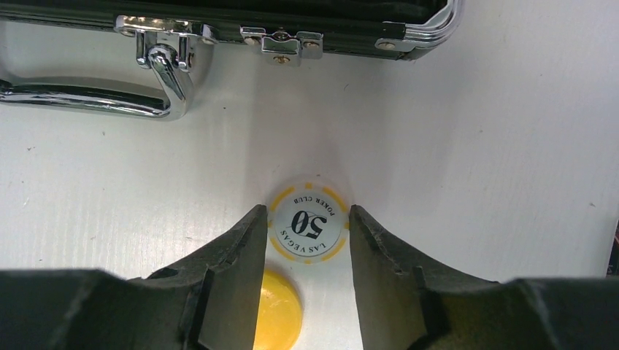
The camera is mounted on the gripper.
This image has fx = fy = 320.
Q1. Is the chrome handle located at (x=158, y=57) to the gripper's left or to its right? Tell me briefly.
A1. Going by the photo, left.

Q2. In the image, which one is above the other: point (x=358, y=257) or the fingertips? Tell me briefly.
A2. In the image, the fingertips are above point (x=358, y=257).

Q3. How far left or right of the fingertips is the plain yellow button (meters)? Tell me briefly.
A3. 0.014 m to the left, roughly.

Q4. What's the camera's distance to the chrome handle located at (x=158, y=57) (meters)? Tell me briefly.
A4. 0.111 m, roughly.

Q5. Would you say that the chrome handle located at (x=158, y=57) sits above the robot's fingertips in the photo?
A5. Yes.

